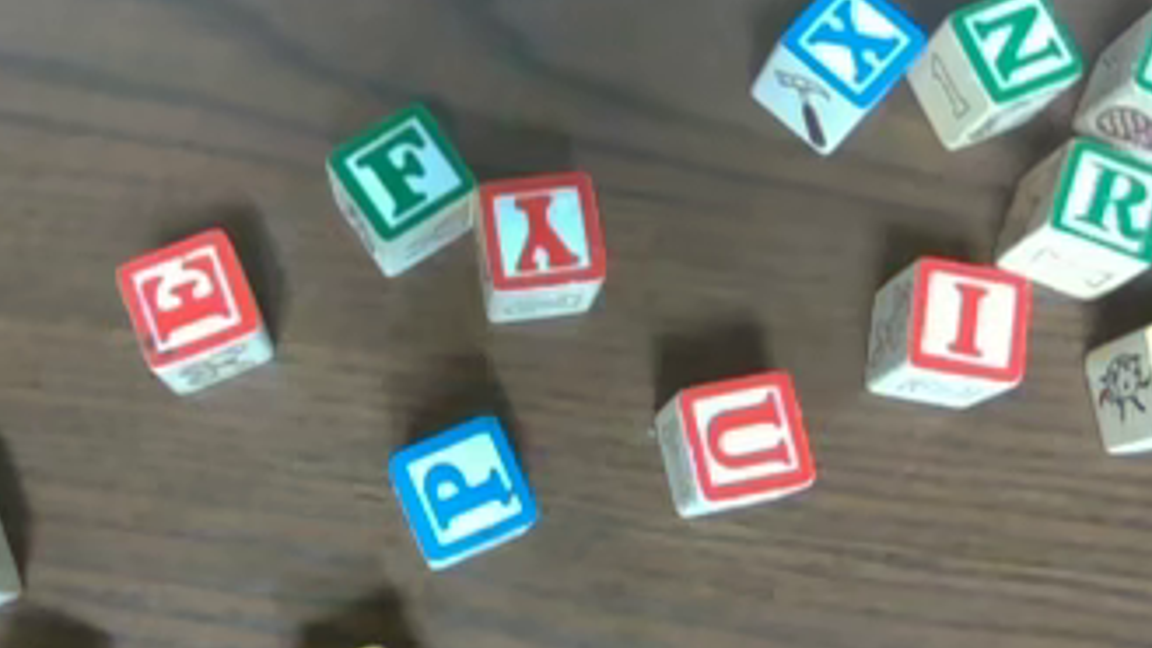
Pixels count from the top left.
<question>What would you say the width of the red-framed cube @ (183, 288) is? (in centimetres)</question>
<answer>3.0 cm</answer>
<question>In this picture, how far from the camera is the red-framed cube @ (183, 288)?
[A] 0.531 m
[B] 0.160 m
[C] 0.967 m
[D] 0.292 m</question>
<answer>[D] 0.292 m</answer>
